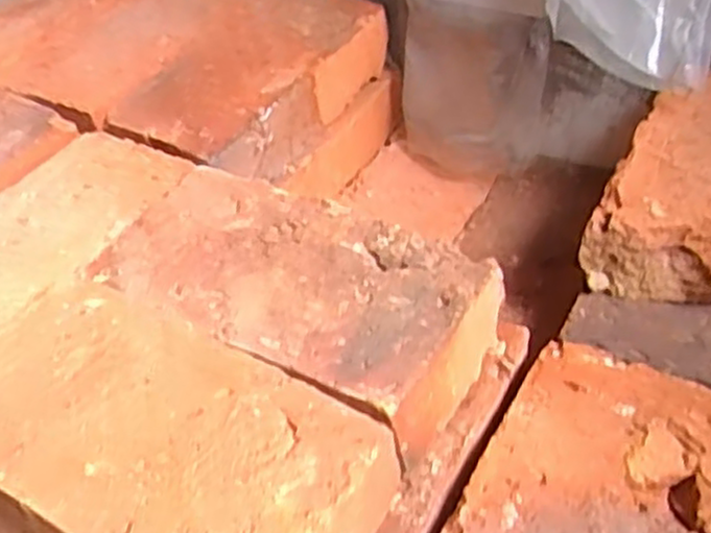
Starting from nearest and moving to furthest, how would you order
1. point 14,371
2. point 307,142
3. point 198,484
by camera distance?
point 198,484 < point 14,371 < point 307,142

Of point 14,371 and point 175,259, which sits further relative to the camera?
point 175,259

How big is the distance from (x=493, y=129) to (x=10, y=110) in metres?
0.303

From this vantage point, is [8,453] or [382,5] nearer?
[8,453]

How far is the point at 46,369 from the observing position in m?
0.353

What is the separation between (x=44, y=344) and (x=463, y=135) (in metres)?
0.306

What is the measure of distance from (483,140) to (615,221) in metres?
0.164

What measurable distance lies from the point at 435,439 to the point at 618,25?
0.232 meters

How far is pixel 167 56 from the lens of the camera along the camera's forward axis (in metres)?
0.535

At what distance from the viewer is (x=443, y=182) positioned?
0.564 m

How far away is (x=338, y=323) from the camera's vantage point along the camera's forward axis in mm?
349

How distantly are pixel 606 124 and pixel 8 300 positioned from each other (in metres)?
0.372

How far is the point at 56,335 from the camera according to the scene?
1.199 feet

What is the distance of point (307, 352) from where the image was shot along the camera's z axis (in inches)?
13.43

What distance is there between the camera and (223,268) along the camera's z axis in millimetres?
387

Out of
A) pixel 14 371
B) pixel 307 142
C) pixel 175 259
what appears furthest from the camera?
pixel 307 142

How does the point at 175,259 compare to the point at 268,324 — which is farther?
the point at 175,259

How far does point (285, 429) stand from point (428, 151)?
305 mm

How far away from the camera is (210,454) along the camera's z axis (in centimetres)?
31.2

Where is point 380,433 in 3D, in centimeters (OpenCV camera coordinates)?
(1.0, 6.4, 30.9)

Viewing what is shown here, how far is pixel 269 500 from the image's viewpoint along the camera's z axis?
295 mm

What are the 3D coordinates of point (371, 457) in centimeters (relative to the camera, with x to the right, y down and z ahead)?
(0.6, 7.1, 30.1)

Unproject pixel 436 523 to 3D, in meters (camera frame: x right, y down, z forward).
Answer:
(0.035, 0.111, 0.347)
